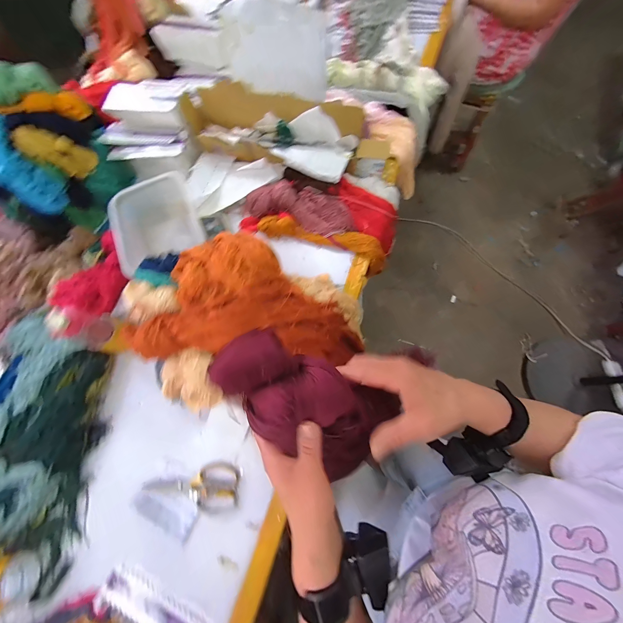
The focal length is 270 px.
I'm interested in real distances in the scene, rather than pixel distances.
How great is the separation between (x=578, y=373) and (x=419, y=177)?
1481mm

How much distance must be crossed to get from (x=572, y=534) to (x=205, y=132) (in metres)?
1.050

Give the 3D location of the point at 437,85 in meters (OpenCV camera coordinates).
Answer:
(0.415, -0.743, 0.873)

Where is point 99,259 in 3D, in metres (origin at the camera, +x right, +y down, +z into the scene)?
(-0.598, -0.148, 0.750)

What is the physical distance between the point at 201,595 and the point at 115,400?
0.466 meters

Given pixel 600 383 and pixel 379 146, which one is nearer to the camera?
pixel 379 146

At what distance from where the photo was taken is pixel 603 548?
0.167 m

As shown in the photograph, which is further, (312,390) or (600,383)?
(600,383)

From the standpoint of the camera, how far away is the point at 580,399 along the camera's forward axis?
118.9 cm

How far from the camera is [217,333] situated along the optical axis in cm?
44.0

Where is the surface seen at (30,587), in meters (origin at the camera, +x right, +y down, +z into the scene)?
(-0.591, 0.580, 0.557)

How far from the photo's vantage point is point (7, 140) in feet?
2.189

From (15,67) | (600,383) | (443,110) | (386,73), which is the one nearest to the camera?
(15,67)

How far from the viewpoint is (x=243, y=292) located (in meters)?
0.453

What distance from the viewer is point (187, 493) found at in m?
0.593

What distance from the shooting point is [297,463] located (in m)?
0.232

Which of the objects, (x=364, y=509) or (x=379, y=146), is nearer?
(x=364, y=509)

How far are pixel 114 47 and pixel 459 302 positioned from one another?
1774mm

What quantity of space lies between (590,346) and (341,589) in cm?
167.9

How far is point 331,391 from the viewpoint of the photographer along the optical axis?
23.1 cm

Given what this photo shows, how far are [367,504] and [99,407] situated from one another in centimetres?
66.8

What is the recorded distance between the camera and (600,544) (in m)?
0.170

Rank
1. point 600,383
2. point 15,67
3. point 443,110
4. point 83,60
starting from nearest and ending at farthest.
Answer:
point 15,67, point 83,60, point 600,383, point 443,110
